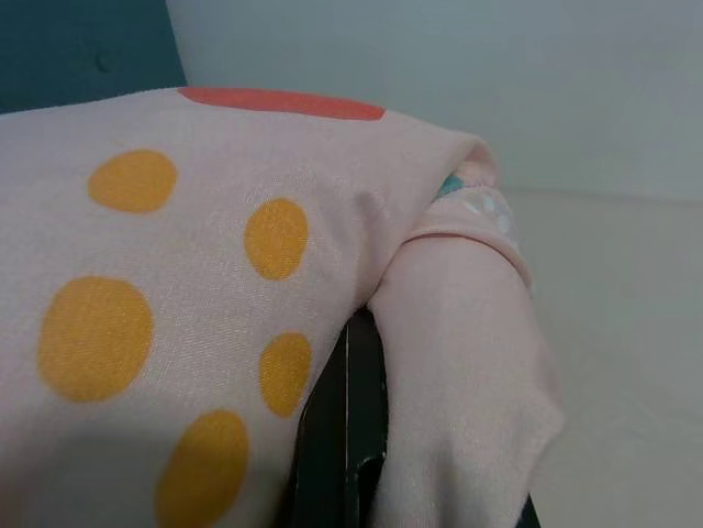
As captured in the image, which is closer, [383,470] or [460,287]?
[383,470]

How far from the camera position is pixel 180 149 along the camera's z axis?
0.071 m

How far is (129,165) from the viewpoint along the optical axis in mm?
67

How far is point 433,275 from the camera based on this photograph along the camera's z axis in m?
0.086

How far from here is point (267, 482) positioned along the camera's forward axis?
6.3 centimetres

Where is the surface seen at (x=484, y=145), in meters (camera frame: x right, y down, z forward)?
(0.038, -0.033, 0.127)

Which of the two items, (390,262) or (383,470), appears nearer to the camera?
(383,470)

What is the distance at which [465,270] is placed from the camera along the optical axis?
87 millimetres

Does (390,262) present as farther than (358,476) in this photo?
Yes

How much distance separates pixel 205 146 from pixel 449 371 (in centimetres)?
5.3

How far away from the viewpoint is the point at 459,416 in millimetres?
63

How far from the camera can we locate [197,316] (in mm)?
61

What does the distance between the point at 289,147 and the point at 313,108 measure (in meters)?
0.024

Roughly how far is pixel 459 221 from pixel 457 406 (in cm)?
4.7

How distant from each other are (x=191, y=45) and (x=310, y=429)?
0.859 m

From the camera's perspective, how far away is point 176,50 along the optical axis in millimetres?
762

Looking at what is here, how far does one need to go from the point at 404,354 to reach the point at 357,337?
1.0 centimetres

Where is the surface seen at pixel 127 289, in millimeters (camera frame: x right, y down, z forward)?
(-30, 4, 59)

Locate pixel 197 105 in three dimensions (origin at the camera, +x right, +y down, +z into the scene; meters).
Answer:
(-0.030, -0.030, 0.084)

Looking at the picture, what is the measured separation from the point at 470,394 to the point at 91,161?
0.067 metres

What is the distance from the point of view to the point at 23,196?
0.202 ft
